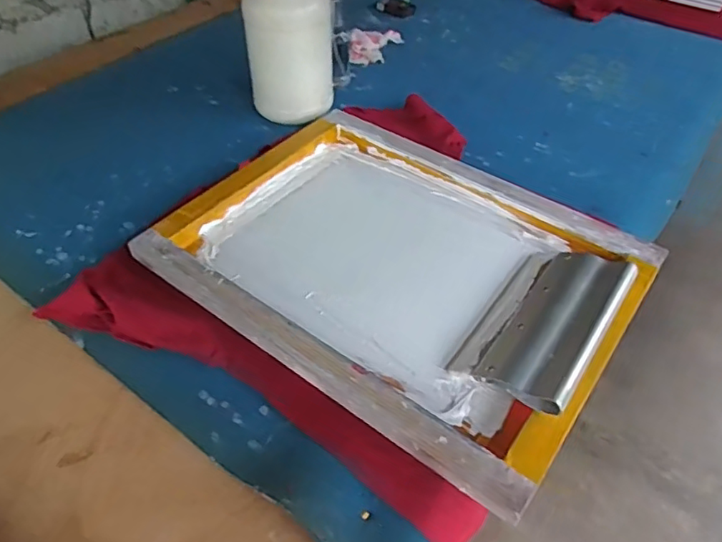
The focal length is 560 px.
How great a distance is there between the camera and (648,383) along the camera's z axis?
1685 mm

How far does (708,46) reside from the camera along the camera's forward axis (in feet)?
4.378

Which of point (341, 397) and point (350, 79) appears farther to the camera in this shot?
point (350, 79)

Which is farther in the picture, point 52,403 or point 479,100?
point 479,100

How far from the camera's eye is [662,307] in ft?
6.303

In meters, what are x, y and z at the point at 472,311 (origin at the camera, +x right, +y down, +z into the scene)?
(0.149, 0.055, 0.744)

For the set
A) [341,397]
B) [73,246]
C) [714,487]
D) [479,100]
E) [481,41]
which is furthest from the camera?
[714,487]

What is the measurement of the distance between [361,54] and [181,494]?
0.989m

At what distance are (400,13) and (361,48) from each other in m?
0.276

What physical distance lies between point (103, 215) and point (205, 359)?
35.6 cm

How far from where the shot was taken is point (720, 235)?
2.160 meters

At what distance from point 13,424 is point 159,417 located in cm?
16.1

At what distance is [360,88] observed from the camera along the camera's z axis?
1.180m

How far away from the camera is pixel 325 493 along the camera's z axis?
1.867 ft

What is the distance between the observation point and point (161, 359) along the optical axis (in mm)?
691

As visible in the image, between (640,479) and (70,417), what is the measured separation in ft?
4.773

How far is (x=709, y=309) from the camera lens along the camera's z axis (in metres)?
1.934

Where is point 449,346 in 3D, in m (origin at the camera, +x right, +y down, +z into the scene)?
(0.111, 0.096, 0.704)

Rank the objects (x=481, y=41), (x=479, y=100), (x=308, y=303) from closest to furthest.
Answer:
(x=308, y=303) → (x=479, y=100) → (x=481, y=41)

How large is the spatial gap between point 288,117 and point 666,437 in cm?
135.7

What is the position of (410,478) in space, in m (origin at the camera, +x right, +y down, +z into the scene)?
(0.052, 0.219, 0.588)

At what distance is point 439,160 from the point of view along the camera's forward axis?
949 mm

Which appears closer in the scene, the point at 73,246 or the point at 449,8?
the point at 73,246
